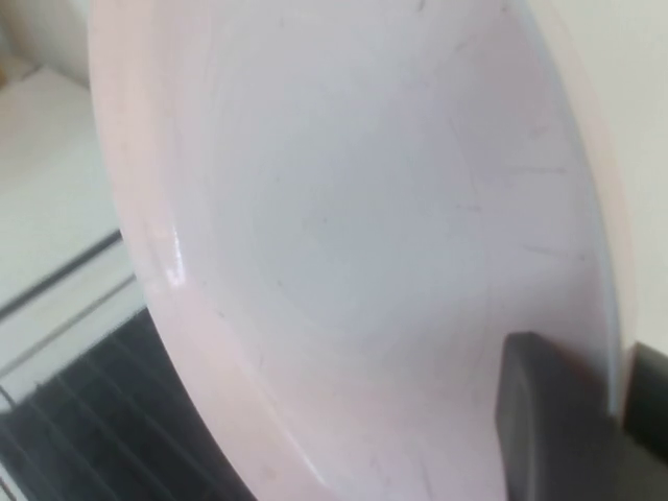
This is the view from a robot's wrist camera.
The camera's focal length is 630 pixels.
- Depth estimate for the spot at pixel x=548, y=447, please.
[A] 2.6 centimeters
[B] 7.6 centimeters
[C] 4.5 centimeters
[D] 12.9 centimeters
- [B]
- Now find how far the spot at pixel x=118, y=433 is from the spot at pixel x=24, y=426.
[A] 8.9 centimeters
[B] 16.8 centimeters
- [A]
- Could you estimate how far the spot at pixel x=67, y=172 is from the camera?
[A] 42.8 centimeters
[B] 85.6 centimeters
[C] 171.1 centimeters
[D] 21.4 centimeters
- [B]
